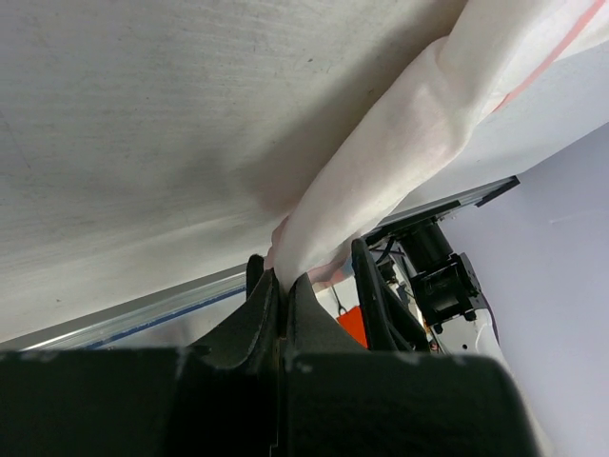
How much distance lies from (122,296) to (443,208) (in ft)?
1.523

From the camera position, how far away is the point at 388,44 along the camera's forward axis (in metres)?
0.104

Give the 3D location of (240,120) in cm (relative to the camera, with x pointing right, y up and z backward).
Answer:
(-1.7, 3.1, -10.4)

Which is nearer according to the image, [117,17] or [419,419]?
[419,419]

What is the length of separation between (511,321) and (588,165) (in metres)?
0.336

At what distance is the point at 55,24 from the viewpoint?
5.7 cm

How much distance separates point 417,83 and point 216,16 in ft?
0.215

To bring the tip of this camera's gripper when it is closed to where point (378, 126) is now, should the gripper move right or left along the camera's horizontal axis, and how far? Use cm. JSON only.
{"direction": "right", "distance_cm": 2.9}

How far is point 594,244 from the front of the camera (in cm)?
64.6

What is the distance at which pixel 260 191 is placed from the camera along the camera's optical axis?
0.161m

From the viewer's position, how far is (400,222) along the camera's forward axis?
1.562ft

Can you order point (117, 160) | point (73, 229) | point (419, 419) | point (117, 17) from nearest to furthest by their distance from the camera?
point (419, 419)
point (117, 17)
point (117, 160)
point (73, 229)

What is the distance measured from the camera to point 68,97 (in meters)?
0.070

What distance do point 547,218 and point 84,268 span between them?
30.30 inches

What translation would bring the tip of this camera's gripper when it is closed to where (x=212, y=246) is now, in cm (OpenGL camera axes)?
(-4.3, 1.0, -4.9)

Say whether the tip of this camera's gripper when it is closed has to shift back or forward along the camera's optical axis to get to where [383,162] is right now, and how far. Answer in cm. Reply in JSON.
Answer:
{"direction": "back", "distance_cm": 2.8}

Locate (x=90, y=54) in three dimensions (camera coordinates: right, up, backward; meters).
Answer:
(-0.037, 0.031, -0.064)

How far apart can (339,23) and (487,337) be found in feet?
1.563

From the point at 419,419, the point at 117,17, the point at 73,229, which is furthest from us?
the point at 73,229

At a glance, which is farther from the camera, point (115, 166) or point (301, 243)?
point (301, 243)

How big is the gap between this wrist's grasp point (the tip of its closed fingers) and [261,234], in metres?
0.079

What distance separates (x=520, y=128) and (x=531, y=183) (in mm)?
480

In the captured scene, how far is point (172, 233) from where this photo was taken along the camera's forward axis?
6.18 inches

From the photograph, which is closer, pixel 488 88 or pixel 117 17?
pixel 117 17

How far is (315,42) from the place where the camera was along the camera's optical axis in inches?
3.50

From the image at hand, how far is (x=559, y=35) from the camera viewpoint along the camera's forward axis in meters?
0.119

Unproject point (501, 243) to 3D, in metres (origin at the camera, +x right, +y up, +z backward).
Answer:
(0.407, -0.021, -0.758)
